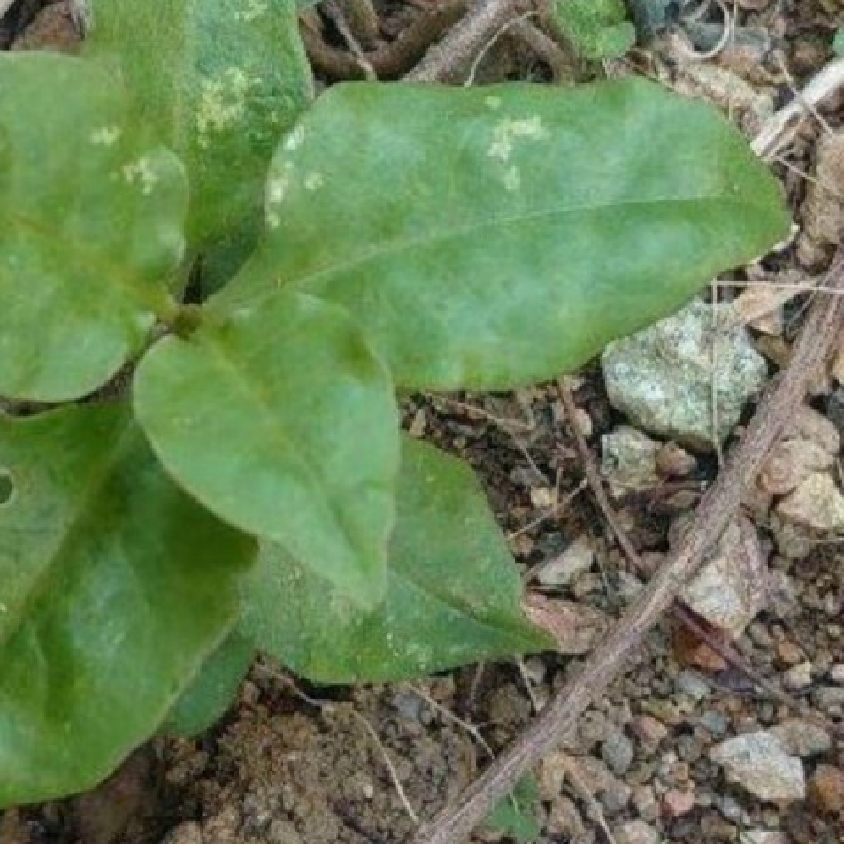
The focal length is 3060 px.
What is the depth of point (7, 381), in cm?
30.4
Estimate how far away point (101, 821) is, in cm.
38.9
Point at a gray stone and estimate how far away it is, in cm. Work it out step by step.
Pixel: (687, 375)
Edges: (609, 391), (763, 358)
Size in pixels = sqrt((763 - 609)^2 + (391 - 358)^2) = 157 px
Actual size ≈ 2.1 cm
Depth = focal length * actual size / size in pixels = 3060 * 2.1 / 157 = 40.9 cm
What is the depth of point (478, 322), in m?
0.316
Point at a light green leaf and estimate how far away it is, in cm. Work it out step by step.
Pixel: (505, 223)
Edges: (218, 292), (781, 202)
Size in pixels = sqrt((781 - 218)^2 + (292 - 202)^2) = 570 px
Actual size ≈ 6.0 cm
Depth = focal length * actual size / size in pixels = 3060 * 6.0 / 570 = 32.2 cm
